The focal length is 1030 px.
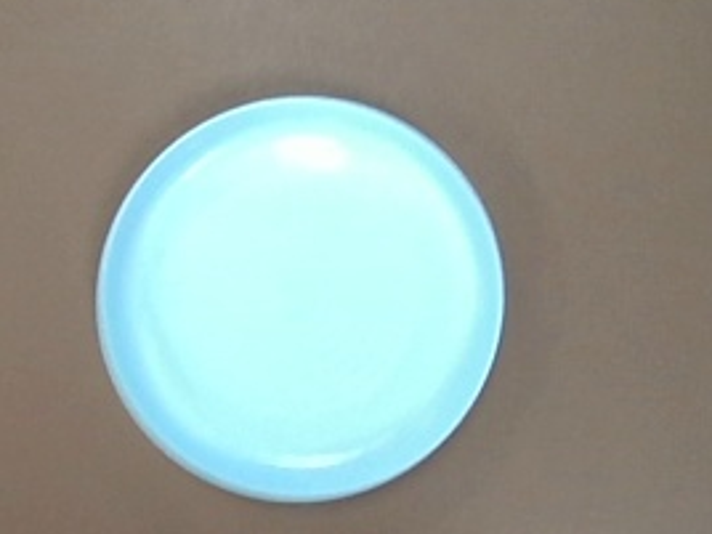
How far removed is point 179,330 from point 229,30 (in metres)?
0.14

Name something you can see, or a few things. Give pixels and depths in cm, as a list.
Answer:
- plate [301, 298]: 49.0 cm

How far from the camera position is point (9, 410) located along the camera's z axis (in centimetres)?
49.0

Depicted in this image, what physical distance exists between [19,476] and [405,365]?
19.8 cm

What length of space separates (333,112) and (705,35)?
167mm

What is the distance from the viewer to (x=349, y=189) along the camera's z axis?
48.9 cm

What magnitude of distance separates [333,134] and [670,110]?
0.496 feet

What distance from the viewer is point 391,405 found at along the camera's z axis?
0.49 meters

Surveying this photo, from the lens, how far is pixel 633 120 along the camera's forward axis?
0.50 meters

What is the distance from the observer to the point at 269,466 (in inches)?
19.11

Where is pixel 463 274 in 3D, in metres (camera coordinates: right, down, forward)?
(0.047, 0.005, 0.488)

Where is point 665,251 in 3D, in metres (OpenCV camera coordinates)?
(0.138, -0.006, 0.504)

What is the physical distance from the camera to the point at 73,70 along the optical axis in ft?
1.60

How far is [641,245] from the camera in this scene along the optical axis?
50.3cm

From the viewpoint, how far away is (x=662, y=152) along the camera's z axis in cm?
50.3
